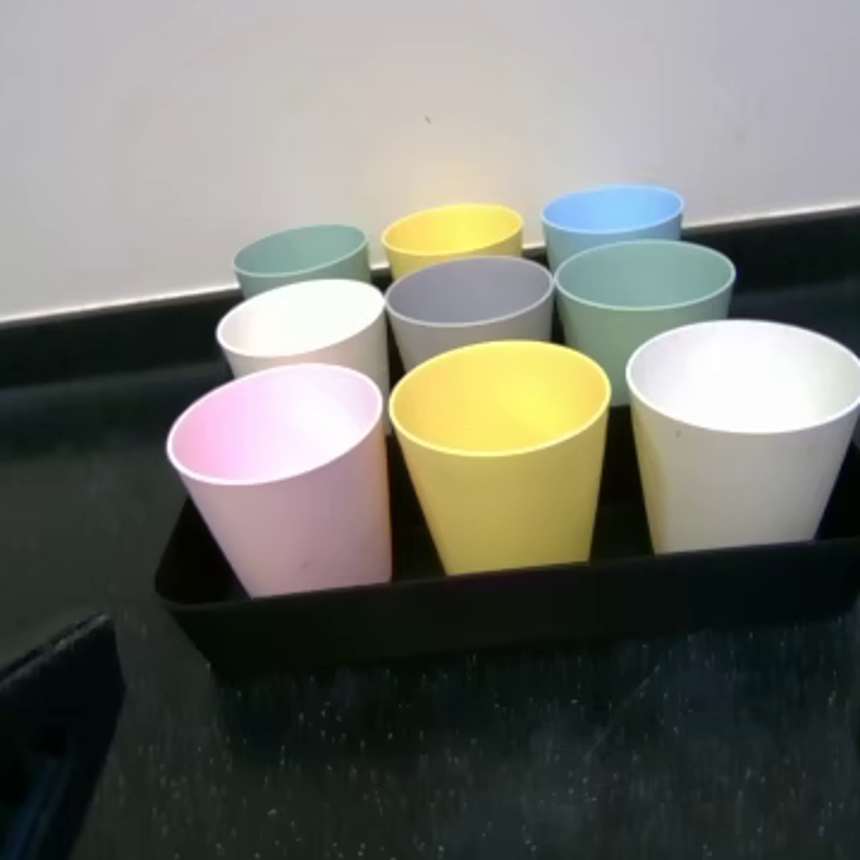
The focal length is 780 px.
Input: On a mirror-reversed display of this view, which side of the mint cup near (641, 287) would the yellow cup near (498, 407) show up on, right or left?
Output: Right.
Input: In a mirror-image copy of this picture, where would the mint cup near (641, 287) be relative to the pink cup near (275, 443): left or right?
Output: Left.
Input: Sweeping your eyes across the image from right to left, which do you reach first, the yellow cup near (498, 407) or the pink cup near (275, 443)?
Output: The yellow cup.
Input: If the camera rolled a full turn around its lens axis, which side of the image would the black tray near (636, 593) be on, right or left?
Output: Right.
